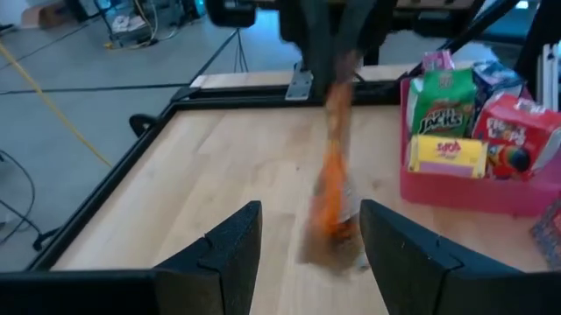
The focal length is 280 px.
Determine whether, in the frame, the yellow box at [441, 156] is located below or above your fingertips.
The yellow box at [441, 156] appears above the fingertips in the frame.
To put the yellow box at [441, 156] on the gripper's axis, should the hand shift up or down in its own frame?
Shift down.
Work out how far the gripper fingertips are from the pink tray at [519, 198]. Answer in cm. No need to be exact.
My estimate: 36 centimeters.
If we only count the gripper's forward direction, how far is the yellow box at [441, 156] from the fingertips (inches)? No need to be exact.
It's 8 inches.
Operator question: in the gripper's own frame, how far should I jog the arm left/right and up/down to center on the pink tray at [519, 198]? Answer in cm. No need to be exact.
It's 27 centimeters to the right and 10 centimeters down in the gripper's frame.
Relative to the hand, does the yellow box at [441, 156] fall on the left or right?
I'd say right.
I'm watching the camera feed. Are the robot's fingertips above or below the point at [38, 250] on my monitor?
In the image, the robot's fingertips are above the point at [38, 250].
